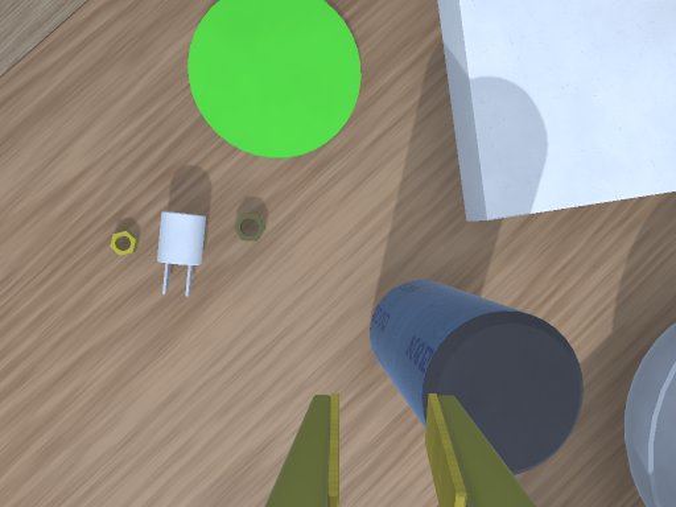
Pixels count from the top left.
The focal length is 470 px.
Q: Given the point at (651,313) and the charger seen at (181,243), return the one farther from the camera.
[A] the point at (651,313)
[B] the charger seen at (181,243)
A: A
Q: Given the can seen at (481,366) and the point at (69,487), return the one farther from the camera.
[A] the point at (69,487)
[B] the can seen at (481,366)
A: A
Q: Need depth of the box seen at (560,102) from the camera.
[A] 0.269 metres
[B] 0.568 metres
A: A
